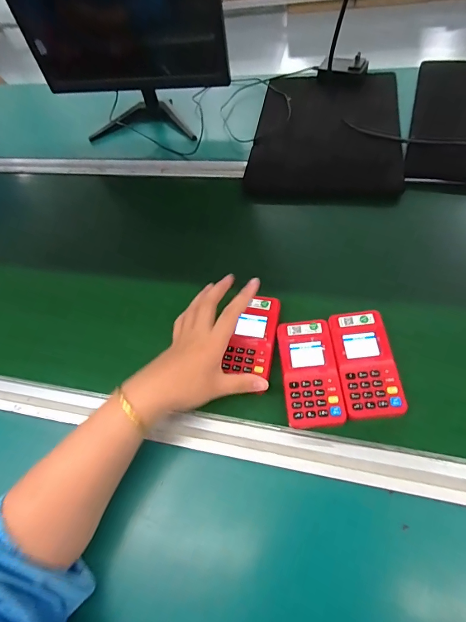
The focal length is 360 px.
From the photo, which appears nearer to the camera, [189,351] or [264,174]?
[189,351]

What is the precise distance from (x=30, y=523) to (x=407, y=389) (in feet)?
2.230

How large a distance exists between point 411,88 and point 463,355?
512 millimetres

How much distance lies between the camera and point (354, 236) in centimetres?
76.0

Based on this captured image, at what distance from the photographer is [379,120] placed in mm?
624

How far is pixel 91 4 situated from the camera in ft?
3.717

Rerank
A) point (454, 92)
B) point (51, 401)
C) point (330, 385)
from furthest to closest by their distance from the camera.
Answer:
point (454, 92)
point (51, 401)
point (330, 385)

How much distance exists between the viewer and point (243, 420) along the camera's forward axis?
41.2 centimetres

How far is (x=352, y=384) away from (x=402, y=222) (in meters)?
0.452

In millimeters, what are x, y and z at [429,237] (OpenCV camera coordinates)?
(385, -144, 710)

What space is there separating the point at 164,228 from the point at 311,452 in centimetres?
79.7

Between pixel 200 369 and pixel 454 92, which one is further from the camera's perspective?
pixel 454 92

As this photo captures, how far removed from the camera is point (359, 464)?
0.365 m

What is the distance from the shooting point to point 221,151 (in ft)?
2.205

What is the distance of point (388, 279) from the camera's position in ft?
2.485

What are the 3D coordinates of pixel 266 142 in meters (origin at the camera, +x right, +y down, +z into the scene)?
(0.059, -0.297, 0.637)

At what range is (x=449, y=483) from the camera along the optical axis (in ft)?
1.139

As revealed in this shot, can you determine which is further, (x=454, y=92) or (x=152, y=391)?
(x=454, y=92)

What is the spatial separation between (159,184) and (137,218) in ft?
0.409

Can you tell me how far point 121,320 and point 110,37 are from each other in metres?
1.096

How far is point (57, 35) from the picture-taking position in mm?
1146

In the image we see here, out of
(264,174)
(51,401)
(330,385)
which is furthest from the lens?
(264,174)

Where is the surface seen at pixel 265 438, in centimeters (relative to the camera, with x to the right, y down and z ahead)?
(3.5, 13.8, 39.1)
